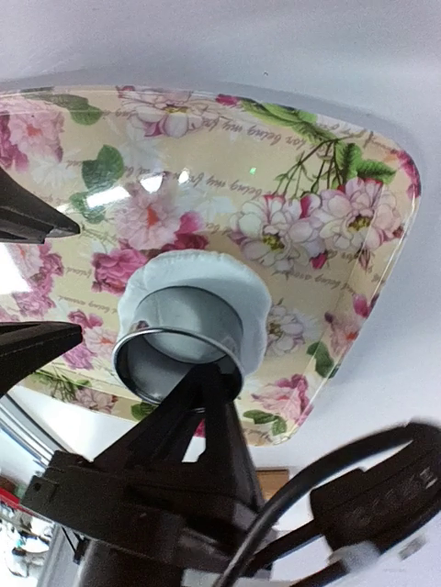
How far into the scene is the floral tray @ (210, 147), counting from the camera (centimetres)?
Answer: Somewhere near 11.1 centimetres.
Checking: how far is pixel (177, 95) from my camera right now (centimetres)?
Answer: That's 8.9 centimetres.
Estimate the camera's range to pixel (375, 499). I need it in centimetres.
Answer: 7.0 centimetres or so.
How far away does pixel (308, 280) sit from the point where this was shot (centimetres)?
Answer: 14.1 centimetres.
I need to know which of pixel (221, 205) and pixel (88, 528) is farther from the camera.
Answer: Pixel (221, 205) is the farther one.
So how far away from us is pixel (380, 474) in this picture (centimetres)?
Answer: Its depth is about 7.6 centimetres.
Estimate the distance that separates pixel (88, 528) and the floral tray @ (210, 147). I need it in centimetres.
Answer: approx 13.3 centimetres
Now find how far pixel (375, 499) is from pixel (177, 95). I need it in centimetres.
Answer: About 14.1 centimetres apart.
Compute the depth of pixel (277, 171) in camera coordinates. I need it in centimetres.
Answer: About 11.4 centimetres.
